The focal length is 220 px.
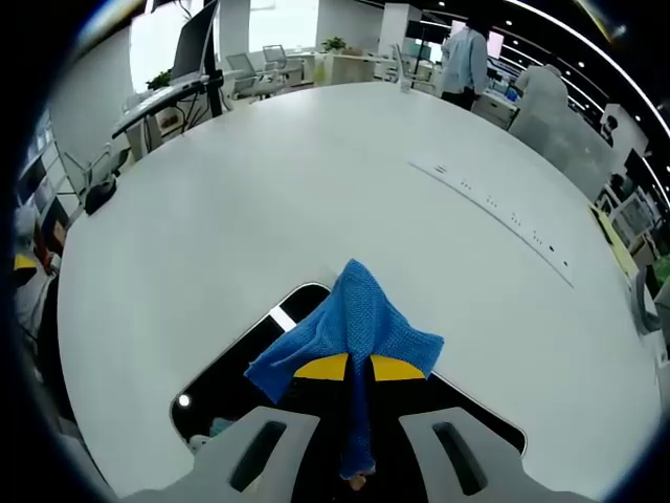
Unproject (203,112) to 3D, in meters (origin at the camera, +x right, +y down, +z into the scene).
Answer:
(-0.592, -0.591, 0.622)

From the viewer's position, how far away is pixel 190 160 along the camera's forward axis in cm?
27.2

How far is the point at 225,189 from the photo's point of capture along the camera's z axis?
0.228 metres

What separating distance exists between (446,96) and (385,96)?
1.657 meters

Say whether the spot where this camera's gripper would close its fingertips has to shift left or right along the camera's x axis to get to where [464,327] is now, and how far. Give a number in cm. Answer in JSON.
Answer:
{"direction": "right", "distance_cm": 8.3}

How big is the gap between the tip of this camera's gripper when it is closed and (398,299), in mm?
51

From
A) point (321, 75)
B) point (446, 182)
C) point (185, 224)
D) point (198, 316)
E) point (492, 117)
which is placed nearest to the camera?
point (198, 316)

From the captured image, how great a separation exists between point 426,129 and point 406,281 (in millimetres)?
373

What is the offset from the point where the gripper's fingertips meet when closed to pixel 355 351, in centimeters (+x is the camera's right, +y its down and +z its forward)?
(-0.7, -0.5, -1.9)

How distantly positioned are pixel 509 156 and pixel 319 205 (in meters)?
0.497

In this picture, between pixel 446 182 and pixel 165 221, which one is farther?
pixel 446 182

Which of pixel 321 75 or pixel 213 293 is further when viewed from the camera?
pixel 321 75

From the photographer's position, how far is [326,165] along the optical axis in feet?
0.864

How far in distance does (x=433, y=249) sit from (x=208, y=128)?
497 millimetres

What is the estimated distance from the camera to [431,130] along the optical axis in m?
0.387

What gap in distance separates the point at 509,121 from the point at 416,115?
2.148 metres

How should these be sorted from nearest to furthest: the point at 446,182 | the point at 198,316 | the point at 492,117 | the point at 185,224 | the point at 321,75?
the point at 198,316
the point at 185,224
the point at 446,182
the point at 492,117
the point at 321,75

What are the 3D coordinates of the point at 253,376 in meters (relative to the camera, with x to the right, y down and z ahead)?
(-0.056, 0.073, 0.110)

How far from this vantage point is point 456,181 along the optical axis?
0.895 ft

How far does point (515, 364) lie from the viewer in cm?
13.2

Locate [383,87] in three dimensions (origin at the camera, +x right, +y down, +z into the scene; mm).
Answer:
(136, -624, 637)

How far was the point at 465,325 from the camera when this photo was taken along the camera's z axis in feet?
0.505

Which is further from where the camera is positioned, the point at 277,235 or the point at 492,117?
the point at 492,117

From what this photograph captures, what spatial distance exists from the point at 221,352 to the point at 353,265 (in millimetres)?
113

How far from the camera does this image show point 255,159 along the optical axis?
26.7 cm

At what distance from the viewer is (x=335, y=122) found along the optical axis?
359 mm

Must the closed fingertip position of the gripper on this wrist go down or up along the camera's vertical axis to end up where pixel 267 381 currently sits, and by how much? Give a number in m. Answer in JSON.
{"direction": "down", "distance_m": 0.018}
